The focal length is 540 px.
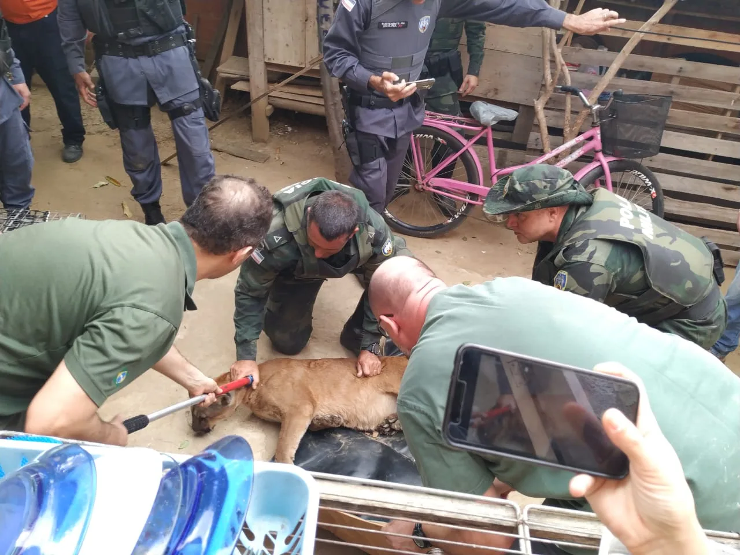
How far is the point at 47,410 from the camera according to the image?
1.68 m

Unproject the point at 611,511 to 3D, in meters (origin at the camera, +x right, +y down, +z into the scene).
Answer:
(0.51, 0.50, 1.14)

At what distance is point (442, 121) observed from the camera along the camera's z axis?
5082 millimetres

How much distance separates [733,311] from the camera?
3.85 metres

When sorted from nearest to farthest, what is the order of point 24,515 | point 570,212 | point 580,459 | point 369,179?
1. point 24,515
2. point 580,459
3. point 570,212
4. point 369,179

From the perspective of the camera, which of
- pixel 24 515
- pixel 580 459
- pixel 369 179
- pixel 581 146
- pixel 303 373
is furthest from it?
pixel 581 146

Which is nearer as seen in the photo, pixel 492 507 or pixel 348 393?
pixel 492 507

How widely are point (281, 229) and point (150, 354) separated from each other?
4.83ft

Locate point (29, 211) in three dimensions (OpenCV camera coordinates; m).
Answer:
(-2.06, -0.40, 3.26)

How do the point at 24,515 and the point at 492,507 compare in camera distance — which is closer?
the point at 24,515

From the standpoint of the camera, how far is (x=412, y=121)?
14.2ft

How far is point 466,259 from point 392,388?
203cm

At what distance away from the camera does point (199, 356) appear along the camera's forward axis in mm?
3828

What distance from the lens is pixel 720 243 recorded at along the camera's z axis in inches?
216

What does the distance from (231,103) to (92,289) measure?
5798 mm

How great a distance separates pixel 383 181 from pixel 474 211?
1.76 metres

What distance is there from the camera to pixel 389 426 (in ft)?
11.3

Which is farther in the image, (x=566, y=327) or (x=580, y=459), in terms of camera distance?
(x=566, y=327)

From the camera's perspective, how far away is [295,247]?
10.8 ft

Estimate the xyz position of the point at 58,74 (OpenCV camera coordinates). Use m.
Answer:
(-3.06, -2.00, 5.30)

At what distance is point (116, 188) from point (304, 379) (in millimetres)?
3343

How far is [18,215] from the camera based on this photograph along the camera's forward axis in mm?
3146

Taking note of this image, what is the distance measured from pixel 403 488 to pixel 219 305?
3.11 metres
